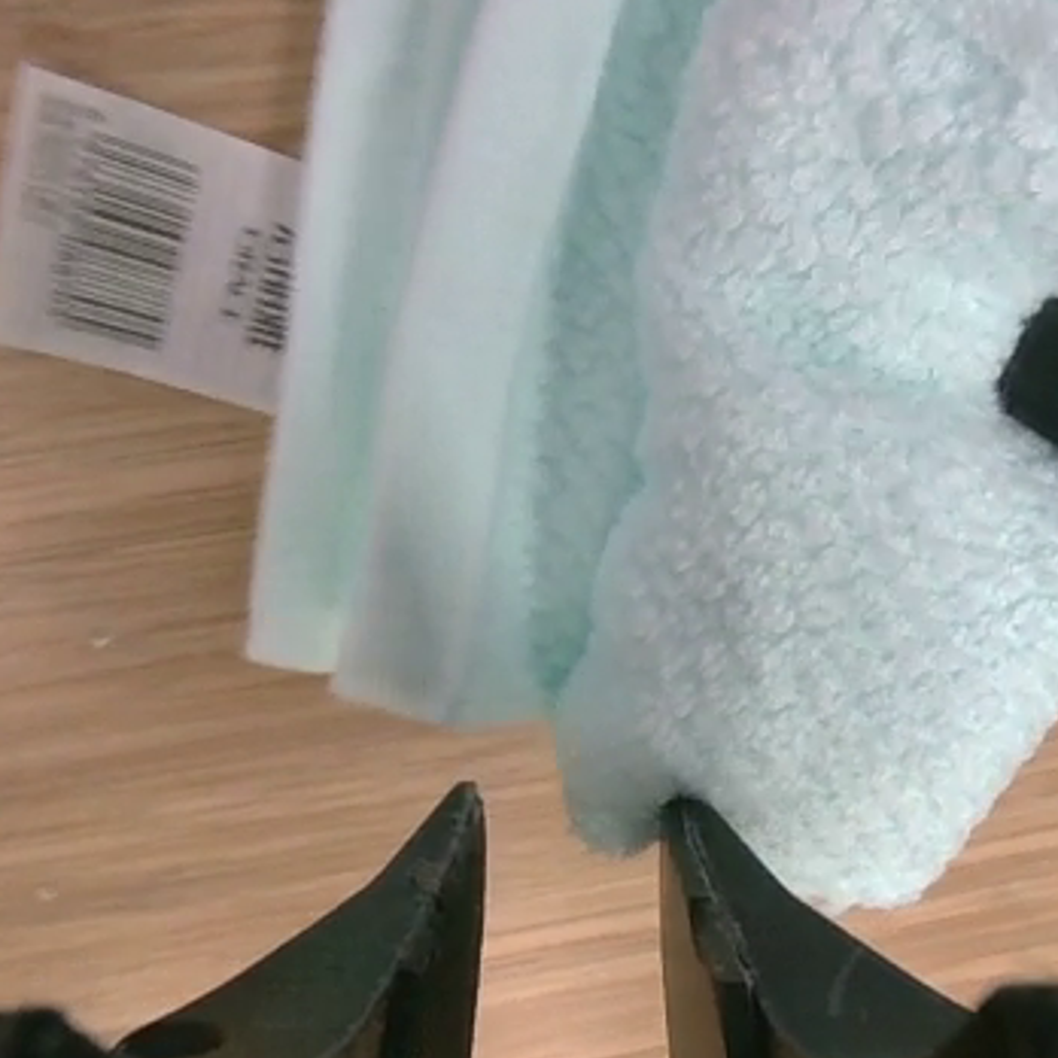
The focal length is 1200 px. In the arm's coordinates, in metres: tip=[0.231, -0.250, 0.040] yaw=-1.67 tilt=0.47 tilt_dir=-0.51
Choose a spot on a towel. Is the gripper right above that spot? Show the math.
Towel: at (749, 536)
Where the gripper would land: (567, 785)
Offset right in the image ≈ 0.019 m
Offset up in the image ≈ 0.037 m
Image right, in the arm's axes = (cos(yaw), sin(yaw)) = (cos(-1.67), sin(-1.67)) = (-0.099, -0.995)
Image up, in the arm's axes = (-sin(yaw), cos(yaw)) = (0.995, -0.099)
Move = offset right · image right + offset up · image up = 0.019 · (-0.099, -0.995) + 0.037 · (0.995, -0.099) = (0.035, -0.023) m
New position = tip + move = (0.231, -0.250) + (0.035, -0.023) = (0.266, -0.273) m
Distance to move = √(0.035² + (-0.023)²) = 0.042 m
Lined up (within 0.02 m)? 0.042 ≥ 0.02, so no
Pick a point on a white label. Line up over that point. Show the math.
White label: at (141, 244)
Where the gripper would land: (567, 785)
Offset right in the image ≈ -0.046 m
Offset up in the image ≈ 0.067 m
Image right, in the arm's axes = (cos(yaw), sin(yaw)) = (cos(-1.67), sin(-1.67)) = (-0.099, -0.995)
Image up, in the arm's axes = (-sin(yaw), cos(yaw)) = (0.995, -0.099)
Move = offset right · image right + offset up · image up = -0.046 · (-0.099, -0.995) + 0.067 · (0.995, -0.099) = (0.071, 0.039) m
New position = tip + move = (0.231, -0.250) + (0.071, 0.039) = (0.302, -0.211) m
Distance to move = √(0.071² + 0.039²) = 0.081 m
Already lined up (within 0.02 m)? 0.081 ≥ 0.02, so no
